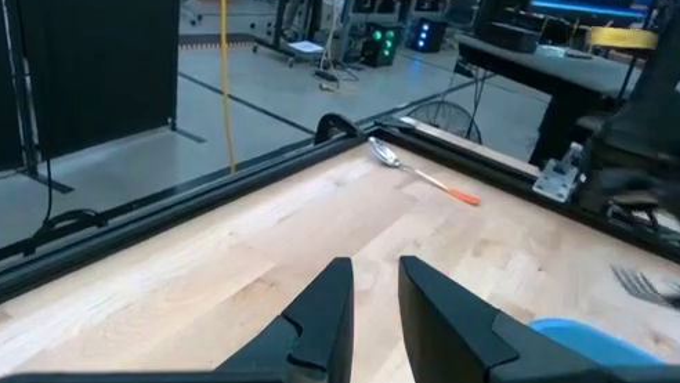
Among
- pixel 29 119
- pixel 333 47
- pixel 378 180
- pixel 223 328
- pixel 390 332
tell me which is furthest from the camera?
pixel 333 47

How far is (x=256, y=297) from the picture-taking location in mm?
414

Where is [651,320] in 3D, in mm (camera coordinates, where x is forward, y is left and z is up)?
(519, -359, -148)

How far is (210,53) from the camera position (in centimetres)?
487.2

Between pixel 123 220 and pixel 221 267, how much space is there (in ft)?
0.37

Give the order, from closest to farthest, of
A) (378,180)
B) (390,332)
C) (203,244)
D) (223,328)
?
1. (223,328)
2. (390,332)
3. (203,244)
4. (378,180)

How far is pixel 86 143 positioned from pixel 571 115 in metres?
2.35

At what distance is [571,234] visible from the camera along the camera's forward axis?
668 mm

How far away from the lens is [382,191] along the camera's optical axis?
2.164 feet

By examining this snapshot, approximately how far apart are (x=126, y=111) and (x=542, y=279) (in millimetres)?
2610

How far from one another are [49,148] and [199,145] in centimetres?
85.7

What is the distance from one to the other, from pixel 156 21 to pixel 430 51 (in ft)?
13.53

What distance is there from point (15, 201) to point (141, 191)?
53.2cm

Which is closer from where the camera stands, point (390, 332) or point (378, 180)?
point (390, 332)

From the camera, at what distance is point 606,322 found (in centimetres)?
49.5

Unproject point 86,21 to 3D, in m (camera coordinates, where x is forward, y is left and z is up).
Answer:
(2.172, 1.256, 0.842)

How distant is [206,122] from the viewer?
10.546 feet

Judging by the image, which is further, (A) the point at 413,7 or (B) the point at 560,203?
(A) the point at 413,7

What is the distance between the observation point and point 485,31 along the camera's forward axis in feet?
4.31

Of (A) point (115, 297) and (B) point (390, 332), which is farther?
(B) point (390, 332)

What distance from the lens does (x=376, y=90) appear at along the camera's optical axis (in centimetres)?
483.7

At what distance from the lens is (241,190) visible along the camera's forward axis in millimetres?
564

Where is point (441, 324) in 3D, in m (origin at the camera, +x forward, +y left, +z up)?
(0.075, -0.017, -0.022)
